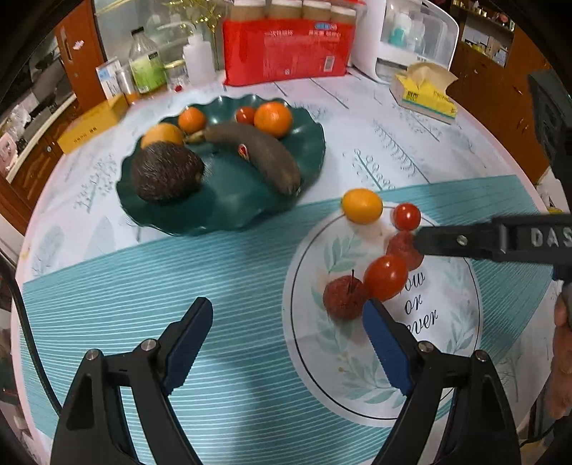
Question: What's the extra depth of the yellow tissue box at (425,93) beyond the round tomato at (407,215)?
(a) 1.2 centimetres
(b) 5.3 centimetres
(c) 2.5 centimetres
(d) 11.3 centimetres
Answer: (d) 11.3 centimetres

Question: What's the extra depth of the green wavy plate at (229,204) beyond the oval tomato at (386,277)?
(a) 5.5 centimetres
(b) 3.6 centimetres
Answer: (a) 5.5 centimetres

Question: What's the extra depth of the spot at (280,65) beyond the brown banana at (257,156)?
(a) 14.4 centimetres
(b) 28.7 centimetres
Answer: (a) 14.4 centimetres

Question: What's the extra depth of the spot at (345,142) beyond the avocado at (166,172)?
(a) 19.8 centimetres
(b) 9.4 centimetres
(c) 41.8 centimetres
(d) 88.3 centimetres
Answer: (b) 9.4 centimetres

